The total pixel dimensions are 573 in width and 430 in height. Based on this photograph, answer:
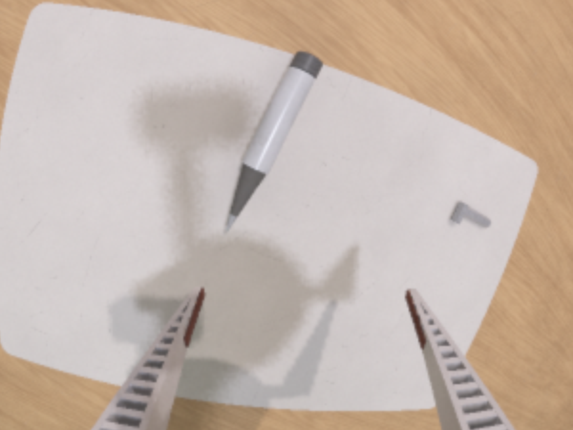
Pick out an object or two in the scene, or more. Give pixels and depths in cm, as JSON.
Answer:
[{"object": "hex key", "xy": [468, 215], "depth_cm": 23.5}, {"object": "marker", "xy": [274, 129], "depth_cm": 18.8}]

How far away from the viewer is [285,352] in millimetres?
244

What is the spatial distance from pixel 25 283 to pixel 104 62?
15.3 centimetres

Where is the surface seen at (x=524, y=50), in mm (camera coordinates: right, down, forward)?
(186, -133, 220)

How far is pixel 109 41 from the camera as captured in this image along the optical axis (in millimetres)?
174

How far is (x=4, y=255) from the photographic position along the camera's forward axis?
19.0 cm

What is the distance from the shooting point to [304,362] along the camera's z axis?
249 mm

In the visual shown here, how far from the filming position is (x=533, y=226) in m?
0.262

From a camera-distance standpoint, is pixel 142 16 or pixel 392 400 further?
pixel 392 400

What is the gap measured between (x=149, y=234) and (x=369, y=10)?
19.3cm

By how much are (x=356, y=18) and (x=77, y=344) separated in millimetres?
287

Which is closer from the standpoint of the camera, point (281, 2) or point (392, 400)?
point (281, 2)

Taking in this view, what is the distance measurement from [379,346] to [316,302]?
70 millimetres

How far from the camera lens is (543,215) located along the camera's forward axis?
261mm

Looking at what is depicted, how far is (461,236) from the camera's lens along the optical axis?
0.810 feet

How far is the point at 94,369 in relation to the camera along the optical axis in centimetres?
22.1

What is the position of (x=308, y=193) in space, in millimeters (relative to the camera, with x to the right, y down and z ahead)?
(13, -13, 218)
